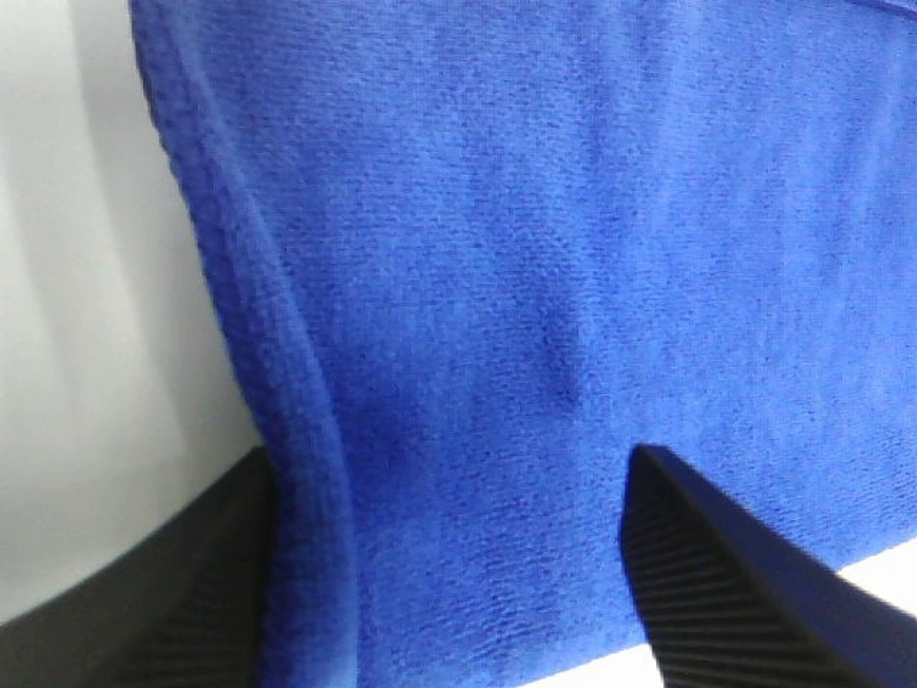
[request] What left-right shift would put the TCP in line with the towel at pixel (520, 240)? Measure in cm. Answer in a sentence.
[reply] To be in line with the towel at pixel (520, 240), the fingertips should slide 1.3 cm to the right.
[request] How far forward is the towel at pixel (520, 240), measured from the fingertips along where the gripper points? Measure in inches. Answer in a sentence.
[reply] Measured along the approach axis, the fingertips are short of the towel at pixel (520, 240) by 1.3 in.
